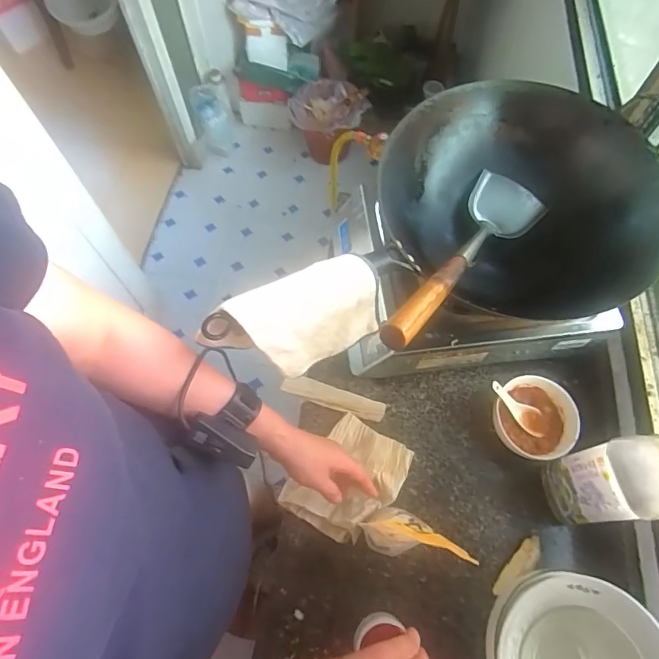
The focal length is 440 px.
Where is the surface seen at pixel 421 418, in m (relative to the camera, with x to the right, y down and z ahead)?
(0.139, 0.132, 0.655)

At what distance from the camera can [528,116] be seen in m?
0.594

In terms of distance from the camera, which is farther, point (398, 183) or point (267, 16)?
point (267, 16)

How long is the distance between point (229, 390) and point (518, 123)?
1.722ft

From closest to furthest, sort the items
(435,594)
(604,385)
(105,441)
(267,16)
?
(105,441), (435,594), (604,385), (267,16)

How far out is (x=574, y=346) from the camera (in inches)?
24.61

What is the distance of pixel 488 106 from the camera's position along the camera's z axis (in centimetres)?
60.1

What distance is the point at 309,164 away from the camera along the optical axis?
1.792 m

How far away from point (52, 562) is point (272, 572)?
413 mm

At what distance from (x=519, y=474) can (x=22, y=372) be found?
604 millimetres

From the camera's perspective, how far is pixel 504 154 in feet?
2.047

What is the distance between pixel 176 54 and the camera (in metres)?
1.593

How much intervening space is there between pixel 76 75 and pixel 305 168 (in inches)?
39.71

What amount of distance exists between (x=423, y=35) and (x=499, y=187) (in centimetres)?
158.6

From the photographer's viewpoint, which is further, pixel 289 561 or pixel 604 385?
pixel 604 385

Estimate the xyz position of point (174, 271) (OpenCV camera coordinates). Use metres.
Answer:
(-0.544, -0.205, 1.596)

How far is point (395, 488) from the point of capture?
593 millimetres

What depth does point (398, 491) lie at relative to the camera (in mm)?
592

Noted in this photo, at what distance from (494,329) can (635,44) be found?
29.93 inches

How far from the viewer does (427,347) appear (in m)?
0.575

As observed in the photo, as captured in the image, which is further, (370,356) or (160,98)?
(160,98)

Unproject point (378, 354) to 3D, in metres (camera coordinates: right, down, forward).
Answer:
(0.068, 0.034, 0.597)

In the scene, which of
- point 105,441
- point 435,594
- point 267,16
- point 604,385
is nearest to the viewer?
point 105,441
